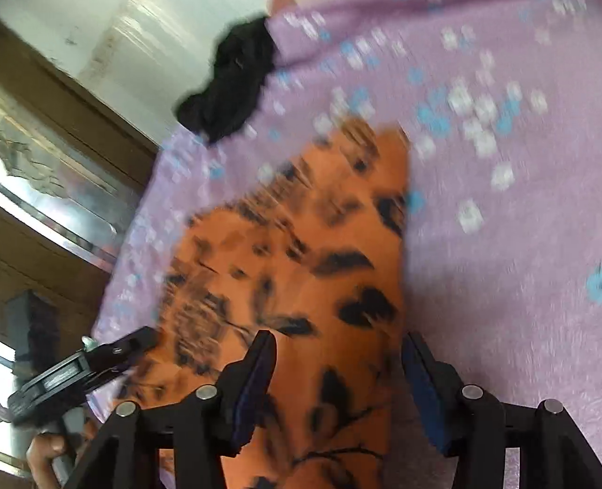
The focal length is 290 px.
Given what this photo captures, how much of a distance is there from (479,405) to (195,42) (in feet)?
3.17

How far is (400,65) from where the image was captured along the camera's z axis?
0.28m

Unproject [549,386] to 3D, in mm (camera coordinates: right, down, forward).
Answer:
(106, 62, 80)

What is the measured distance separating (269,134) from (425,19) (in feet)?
0.95

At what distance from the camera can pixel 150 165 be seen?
93.4 centimetres

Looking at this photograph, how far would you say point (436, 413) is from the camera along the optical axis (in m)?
0.07

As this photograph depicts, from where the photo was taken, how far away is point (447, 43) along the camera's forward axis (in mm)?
251

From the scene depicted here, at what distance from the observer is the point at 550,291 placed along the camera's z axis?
0.332 feet

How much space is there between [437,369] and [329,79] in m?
0.39

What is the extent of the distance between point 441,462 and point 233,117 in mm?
506

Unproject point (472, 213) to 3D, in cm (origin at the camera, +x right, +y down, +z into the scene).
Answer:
(10.1, -1.9, 15.1)

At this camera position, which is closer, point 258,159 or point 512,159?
point 512,159

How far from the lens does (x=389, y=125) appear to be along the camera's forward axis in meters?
0.23

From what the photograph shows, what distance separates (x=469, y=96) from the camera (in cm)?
19.6

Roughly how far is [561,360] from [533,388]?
1.9cm

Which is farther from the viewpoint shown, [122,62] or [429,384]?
[122,62]

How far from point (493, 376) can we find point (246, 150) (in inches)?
14.82

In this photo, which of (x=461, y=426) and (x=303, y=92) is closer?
(x=461, y=426)

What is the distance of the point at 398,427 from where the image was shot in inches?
4.51

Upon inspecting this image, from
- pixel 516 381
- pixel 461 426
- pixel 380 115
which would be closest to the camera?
pixel 461 426

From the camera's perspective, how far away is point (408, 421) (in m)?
0.11

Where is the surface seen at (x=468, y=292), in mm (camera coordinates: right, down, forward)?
(86, 24, 131)

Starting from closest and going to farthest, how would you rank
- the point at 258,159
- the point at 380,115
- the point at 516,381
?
the point at 516,381
the point at 380,115
the point at 258,159
